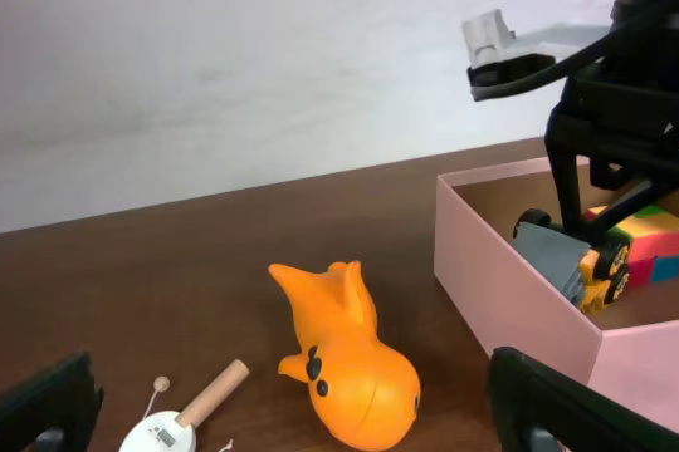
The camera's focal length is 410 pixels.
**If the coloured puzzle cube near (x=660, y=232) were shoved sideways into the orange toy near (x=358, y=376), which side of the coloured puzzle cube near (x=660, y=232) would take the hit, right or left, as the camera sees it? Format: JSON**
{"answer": "left"}

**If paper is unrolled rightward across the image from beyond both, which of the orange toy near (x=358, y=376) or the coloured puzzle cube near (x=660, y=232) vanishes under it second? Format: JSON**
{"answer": "the coloured puzzle cube"}

